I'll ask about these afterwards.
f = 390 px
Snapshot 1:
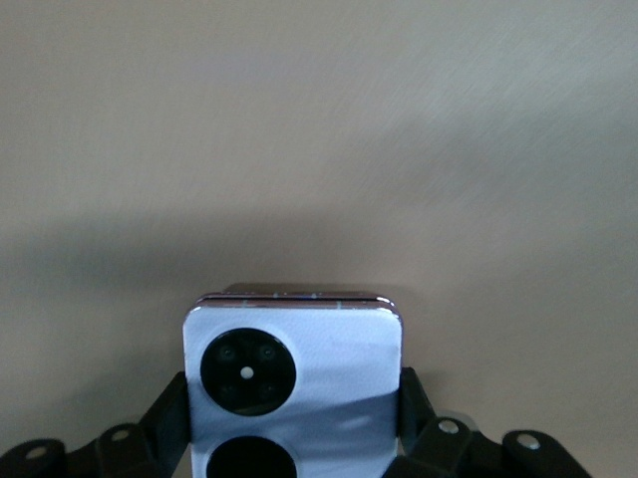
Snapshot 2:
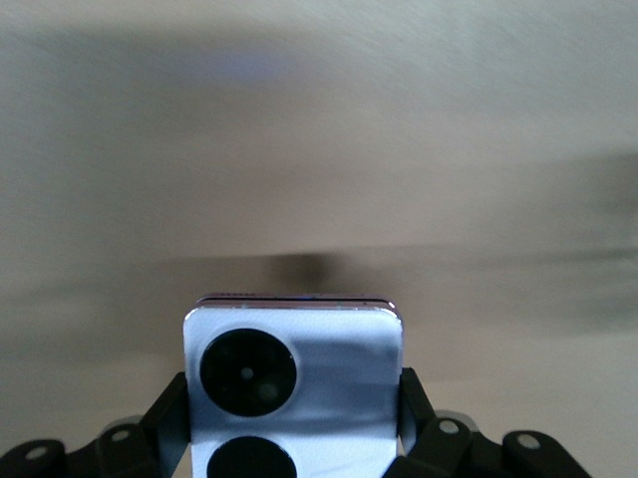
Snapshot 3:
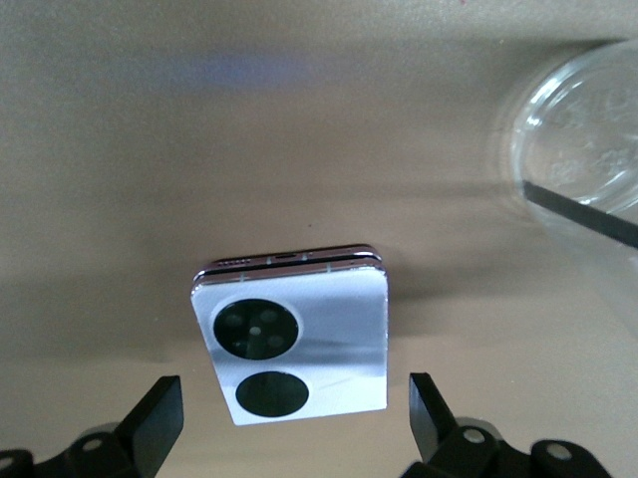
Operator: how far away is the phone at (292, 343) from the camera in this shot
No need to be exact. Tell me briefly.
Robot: Approximately 15 centimetres.
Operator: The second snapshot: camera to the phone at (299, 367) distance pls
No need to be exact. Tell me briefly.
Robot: Approximately 13 centimetres.
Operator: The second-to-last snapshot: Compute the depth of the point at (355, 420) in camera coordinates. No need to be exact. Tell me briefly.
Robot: Roughly 13 centimetres from the viewpoint.
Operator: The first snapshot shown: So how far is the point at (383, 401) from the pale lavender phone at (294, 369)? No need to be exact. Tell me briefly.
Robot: Around 3 centimetres.
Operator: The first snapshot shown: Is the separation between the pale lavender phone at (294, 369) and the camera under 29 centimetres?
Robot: Yes.
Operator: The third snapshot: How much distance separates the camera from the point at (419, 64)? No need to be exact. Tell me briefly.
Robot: 11 centimetres, roughly.
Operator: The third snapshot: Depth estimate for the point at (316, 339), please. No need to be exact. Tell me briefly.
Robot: Looks like 15 centimetres.
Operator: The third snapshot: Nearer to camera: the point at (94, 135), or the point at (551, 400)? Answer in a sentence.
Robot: The point at (94, 135) is in front.
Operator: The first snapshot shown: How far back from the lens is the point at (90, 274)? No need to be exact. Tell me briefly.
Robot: Around 15 centimetres.
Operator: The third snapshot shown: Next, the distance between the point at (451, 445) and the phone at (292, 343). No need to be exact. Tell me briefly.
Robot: Just about 7 centimetres.
